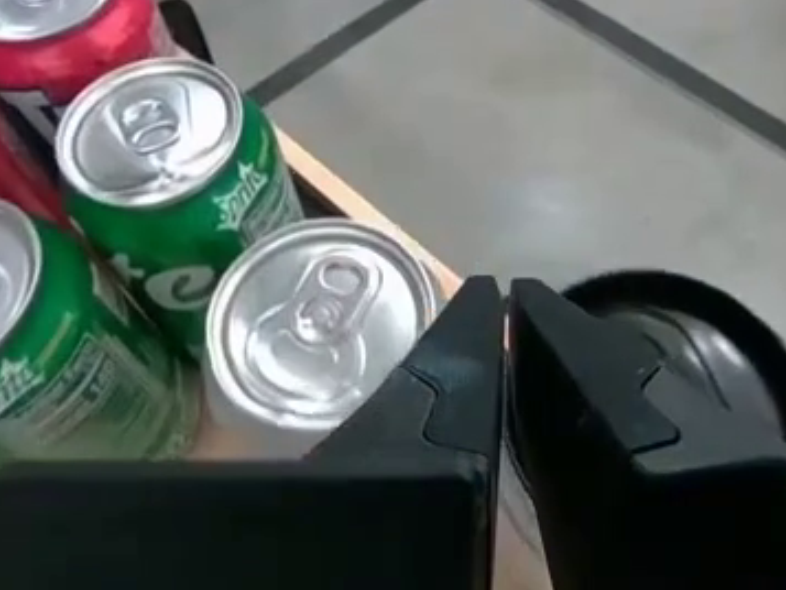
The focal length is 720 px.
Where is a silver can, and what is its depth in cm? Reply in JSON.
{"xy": [318, 320], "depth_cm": 16.9}
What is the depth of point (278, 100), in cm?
169.7
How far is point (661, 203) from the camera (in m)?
1.502
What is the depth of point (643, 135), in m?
1.602
